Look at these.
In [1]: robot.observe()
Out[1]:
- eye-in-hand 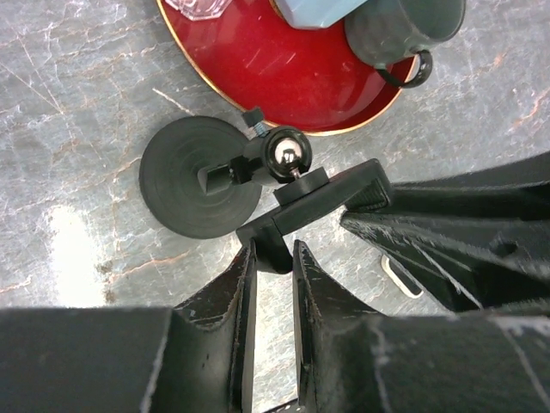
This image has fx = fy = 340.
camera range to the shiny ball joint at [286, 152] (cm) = 16
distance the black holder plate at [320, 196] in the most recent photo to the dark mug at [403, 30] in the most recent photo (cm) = 25
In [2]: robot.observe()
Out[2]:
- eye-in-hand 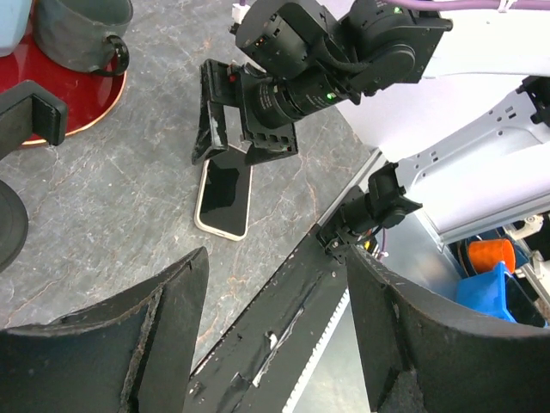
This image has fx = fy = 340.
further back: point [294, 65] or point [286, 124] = point [286, 124]
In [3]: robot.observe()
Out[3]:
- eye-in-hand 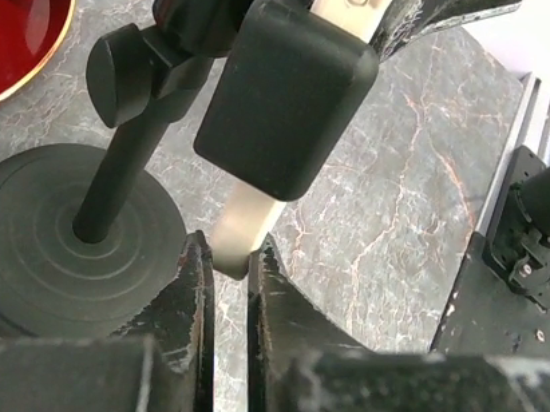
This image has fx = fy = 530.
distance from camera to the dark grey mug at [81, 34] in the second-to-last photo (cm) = 36
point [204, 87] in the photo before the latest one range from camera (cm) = 37
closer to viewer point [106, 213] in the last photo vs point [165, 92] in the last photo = point [165, 92] in the last photo
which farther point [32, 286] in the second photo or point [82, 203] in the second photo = point [82, 203] in the second photo
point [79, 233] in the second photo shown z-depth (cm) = 34
